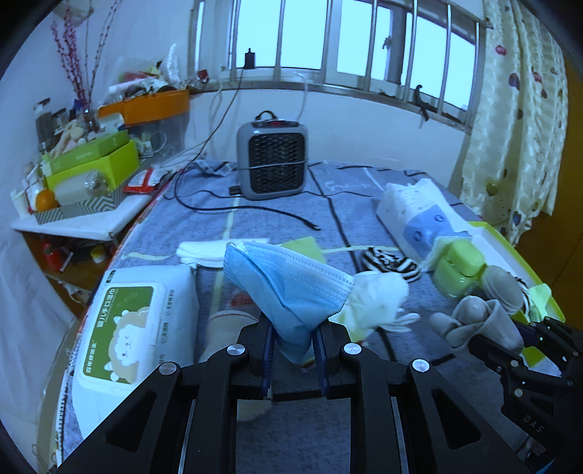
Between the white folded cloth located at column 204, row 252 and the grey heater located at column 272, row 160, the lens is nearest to the white folded cloth.
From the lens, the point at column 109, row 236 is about 29.8 centimetres away.
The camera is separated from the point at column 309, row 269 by 10.7 centimetres.
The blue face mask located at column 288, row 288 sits 10.6 centimetres from the camera.
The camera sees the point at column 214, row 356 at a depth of 7.2 centimetres.
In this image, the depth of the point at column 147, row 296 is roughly 13.9 centimetres.
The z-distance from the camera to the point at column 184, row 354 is 12.4 centimetres.
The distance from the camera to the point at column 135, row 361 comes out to 9.9 centimetres.
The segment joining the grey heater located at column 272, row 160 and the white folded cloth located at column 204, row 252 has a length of 19.1 centimetres.
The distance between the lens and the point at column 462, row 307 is 13.5 centimetres.
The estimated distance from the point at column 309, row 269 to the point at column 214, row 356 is 5.8 centimetres.
